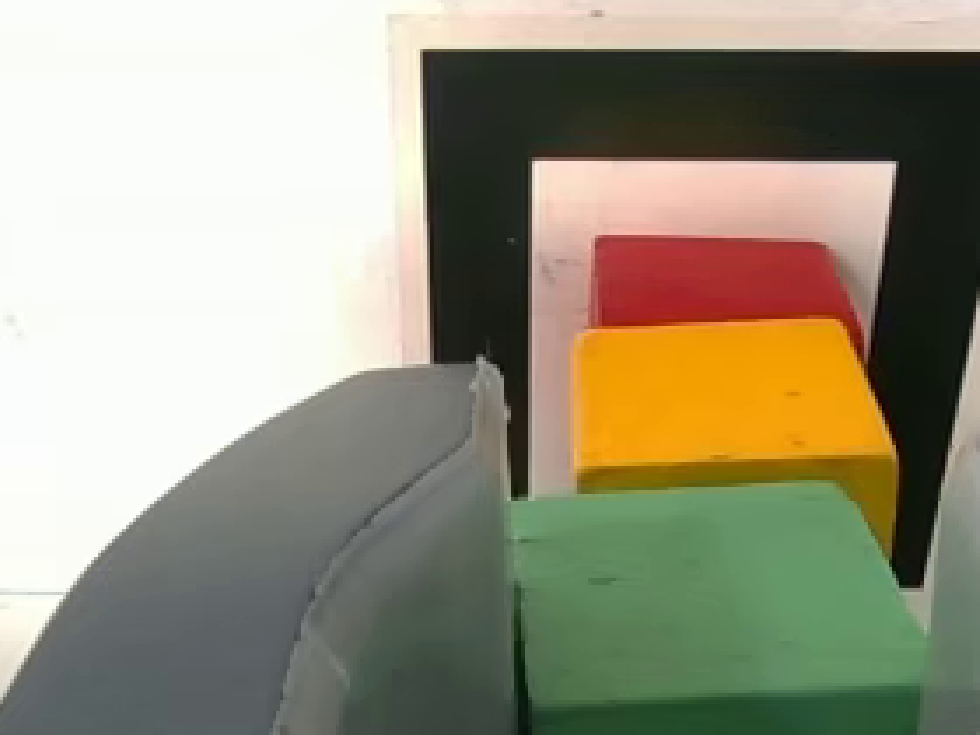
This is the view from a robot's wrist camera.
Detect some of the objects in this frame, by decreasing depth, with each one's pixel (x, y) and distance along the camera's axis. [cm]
red block: [638, 278]; 22.2 cm
yellow block: [687, 404]; 18.0 cm

